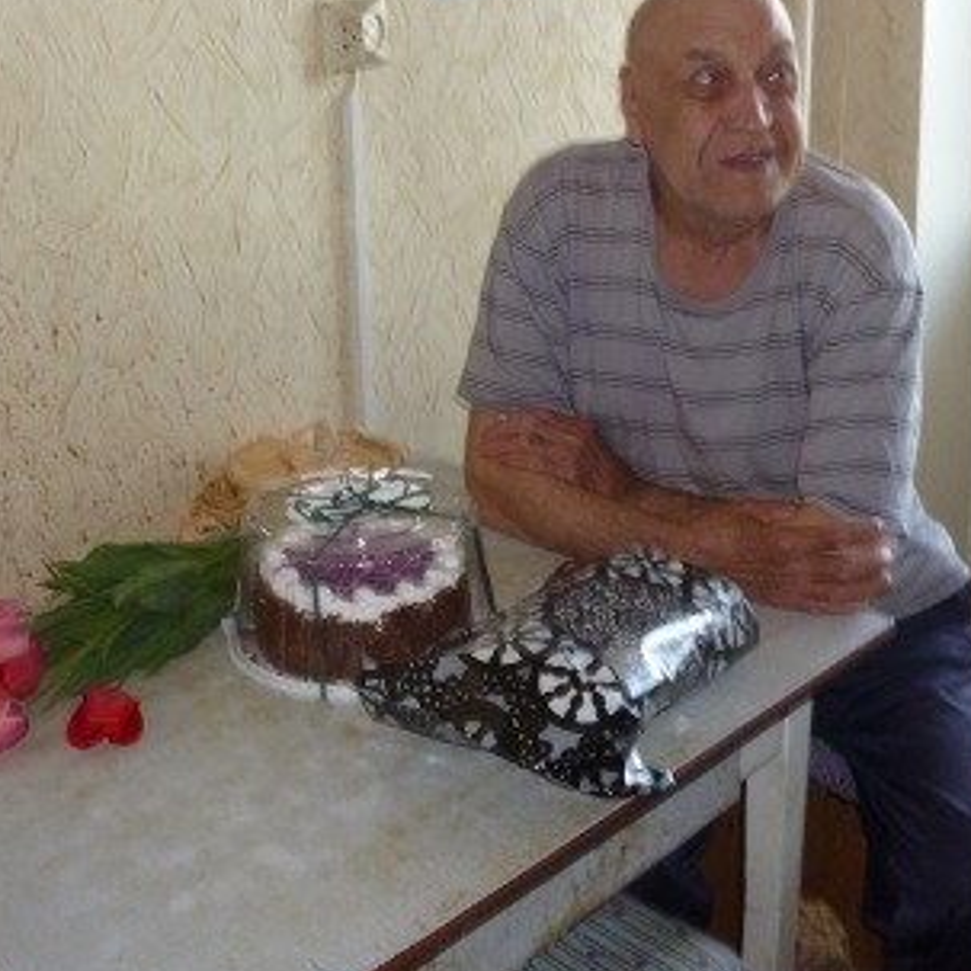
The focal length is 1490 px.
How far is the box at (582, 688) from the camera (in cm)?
136.7
